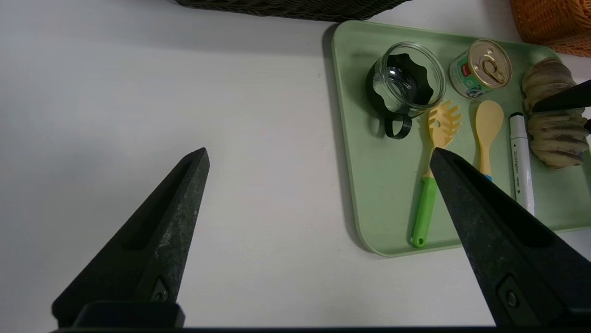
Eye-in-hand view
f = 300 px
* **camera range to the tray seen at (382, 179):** 32.1 centimeters
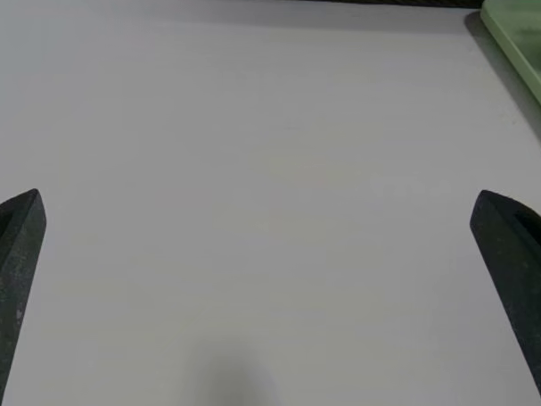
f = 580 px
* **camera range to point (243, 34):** 39.2 centimeters
